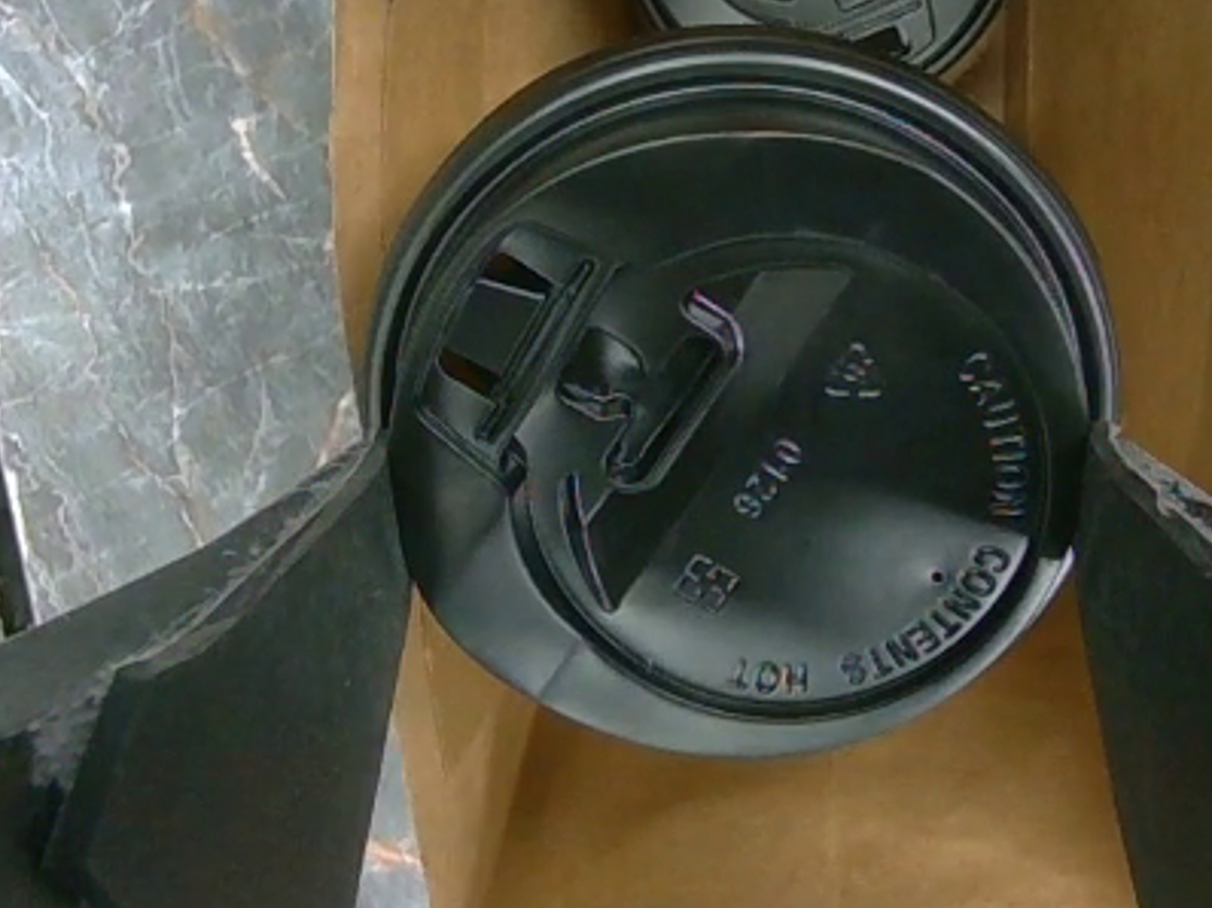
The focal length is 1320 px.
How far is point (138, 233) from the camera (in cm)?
33.3
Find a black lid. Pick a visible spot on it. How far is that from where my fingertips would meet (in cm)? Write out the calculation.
Where the fingertips would meet: at (747, 467), depth ≈ 15.0 cm
Black lid: at (744, 358), depth ≈ 14.0 cm
Forward = object depth − fingertip depth = 14.0 − 15.0 = -1.0 cm
Right of the fingertips ≈ 0.0 cm
Down from the fingertips ≈ -1.3 cm
Total distance = √(forward² + right² + down²) = √((-1.0)² + 0.0² + (-1.3)²) = 1.6 cm
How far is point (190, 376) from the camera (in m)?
0.348
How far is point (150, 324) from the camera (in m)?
0.340
